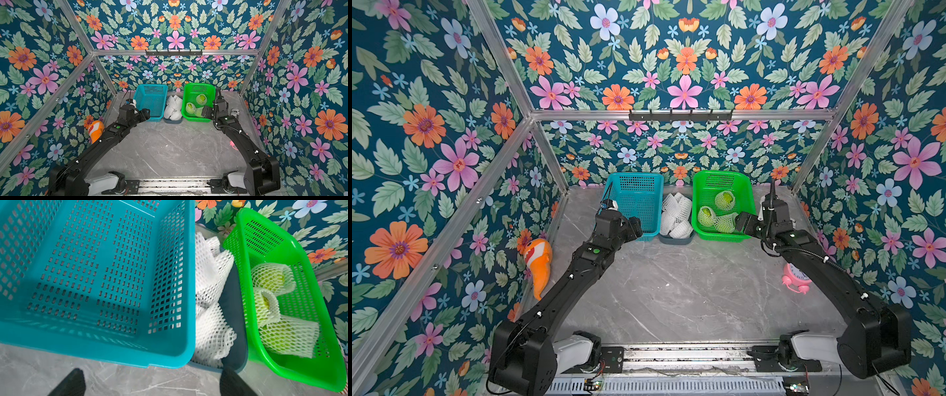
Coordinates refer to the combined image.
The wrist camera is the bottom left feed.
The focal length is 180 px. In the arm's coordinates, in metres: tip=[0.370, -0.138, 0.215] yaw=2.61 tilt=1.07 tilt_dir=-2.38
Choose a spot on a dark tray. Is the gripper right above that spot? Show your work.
Dark tray: pixel (232, 309)
Spot straight below the gripper: (93, 384)
Gap right in the image ≈ 0.242 m
Gap up in the image ≈ 0.123 m
Image right, in the arm's axes = (cos(yaw), sin(yaw)) = (cos(2.61), sin(2.61)) = (-0.862, 0.507)
Image up, in the arm's axes = (-sin(yaw), cos(yaw)) = (-0.507, -0.862)
Move = gap right × image right + gap up × image up = 0.242 × (-0.862, 0.507) + 0.123 × (-0.507, -0.862) = (-0.271, 0.017) m
Goal = tip + move = (0.370, -0.138) + (-0.271, 0.017) = (0.099, -0.121) m
Distance to move = √((-0.271)² + 0.017²) = 0.272 m
Lined up (within 0.02 m)? 0.272 ≥ 0.02, so no
